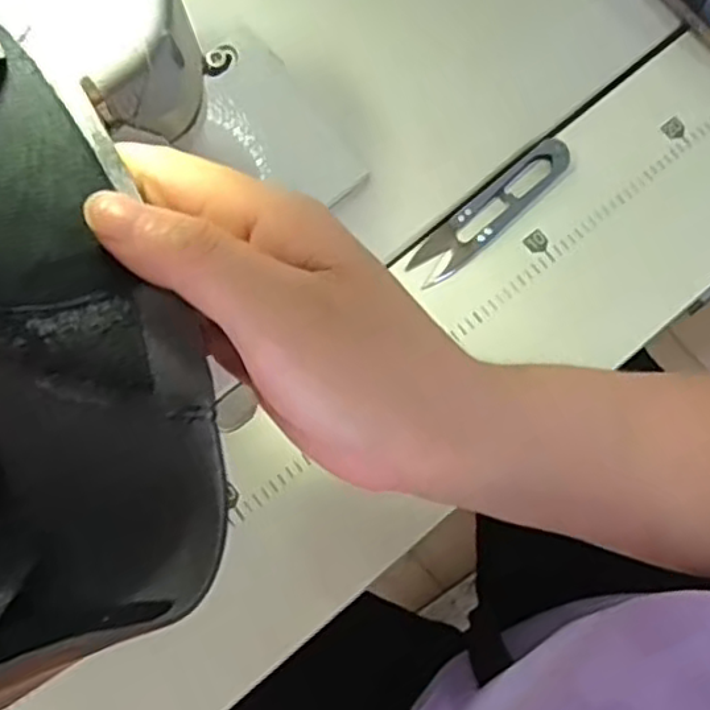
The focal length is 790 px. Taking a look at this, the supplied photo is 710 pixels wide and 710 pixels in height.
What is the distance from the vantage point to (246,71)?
0.40 m

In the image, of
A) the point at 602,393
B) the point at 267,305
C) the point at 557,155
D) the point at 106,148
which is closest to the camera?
the point at 267,305

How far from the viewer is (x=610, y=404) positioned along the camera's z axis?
25.3 centimetres

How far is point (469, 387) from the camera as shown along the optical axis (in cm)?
22.5

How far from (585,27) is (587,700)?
13.48 inches

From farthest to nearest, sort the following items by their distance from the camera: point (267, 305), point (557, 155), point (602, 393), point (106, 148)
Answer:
point (557, 155) > point (602, 393) > point (106, 148) > point (267, 305)

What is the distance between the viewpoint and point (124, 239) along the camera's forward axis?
201 millimetres

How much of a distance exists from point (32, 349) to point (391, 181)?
0.24 m

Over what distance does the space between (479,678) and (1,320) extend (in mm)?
325

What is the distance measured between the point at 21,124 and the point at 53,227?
0.099 feet

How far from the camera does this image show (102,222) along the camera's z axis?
0.20 metres

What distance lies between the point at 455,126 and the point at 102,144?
240mm

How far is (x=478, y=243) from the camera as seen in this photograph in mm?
399

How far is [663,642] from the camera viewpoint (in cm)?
23.7

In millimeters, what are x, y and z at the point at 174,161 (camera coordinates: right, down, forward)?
(-50, -54, 222)

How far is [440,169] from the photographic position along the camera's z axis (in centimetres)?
40.6

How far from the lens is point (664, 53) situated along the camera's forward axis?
413mm

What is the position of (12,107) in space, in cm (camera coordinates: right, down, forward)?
(-9.0, -6.6, 21.4)

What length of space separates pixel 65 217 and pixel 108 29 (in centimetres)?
5.9

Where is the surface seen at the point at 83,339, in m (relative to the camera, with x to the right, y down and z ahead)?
(-0.070, -0.004, 0.210)

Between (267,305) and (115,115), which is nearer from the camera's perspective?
(267,305)

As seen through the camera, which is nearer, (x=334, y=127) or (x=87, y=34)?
(x=87, y=34)

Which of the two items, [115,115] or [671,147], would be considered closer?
[115,115]
